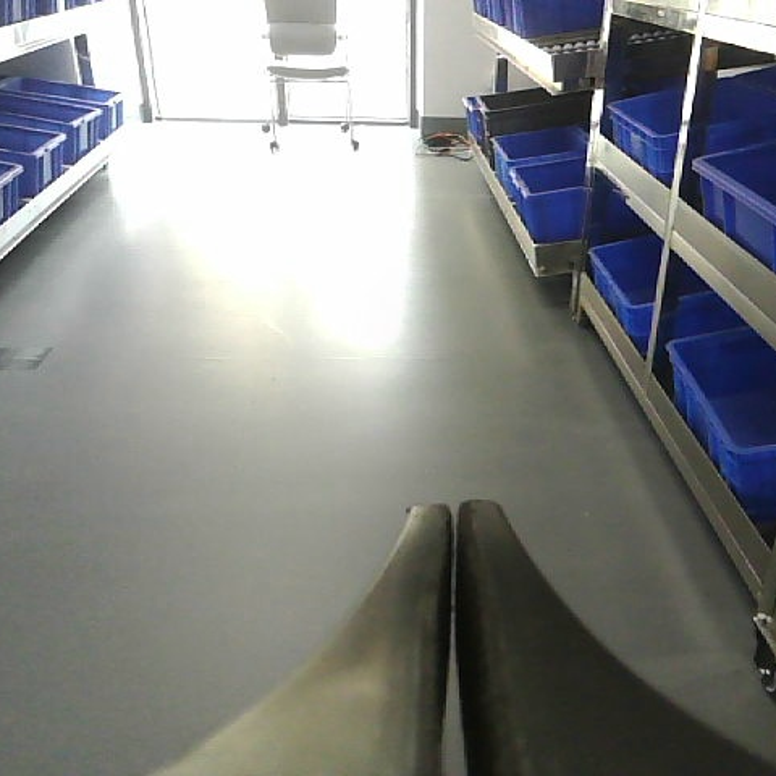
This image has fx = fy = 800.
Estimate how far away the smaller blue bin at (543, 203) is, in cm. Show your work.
Real size ≈ 21.2 cm
Endpoints: (519, 207), (588, 196)
Size in pixels = √((588 − 519)² + (207 − 196)²) = 70 px
Distance = focal length × real size / size in pixels = 800 × 21.2 / 70 = 242.3 cm
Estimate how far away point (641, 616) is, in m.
1.422
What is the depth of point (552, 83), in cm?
232.4
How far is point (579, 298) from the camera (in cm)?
242.8
